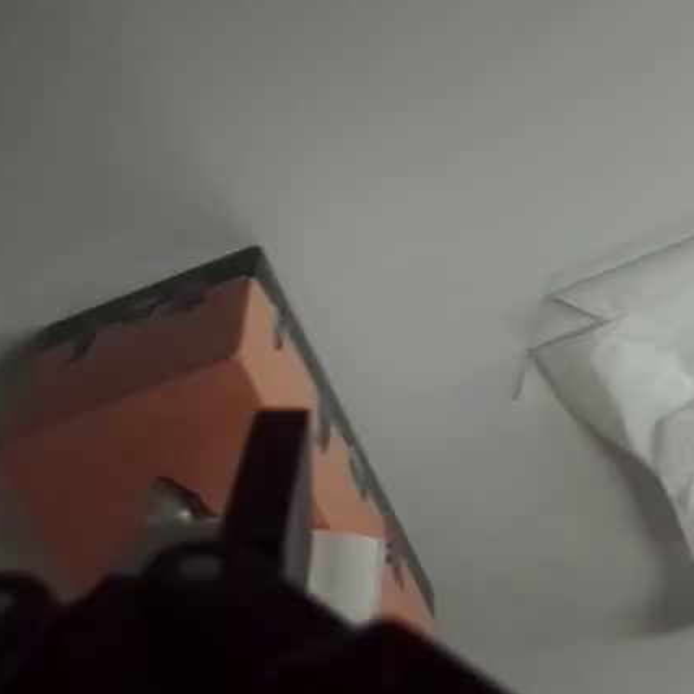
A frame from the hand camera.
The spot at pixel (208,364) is 11.7 cm above the table.
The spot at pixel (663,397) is 1.6 cm above the table.
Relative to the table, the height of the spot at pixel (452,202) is 0.0 cm.
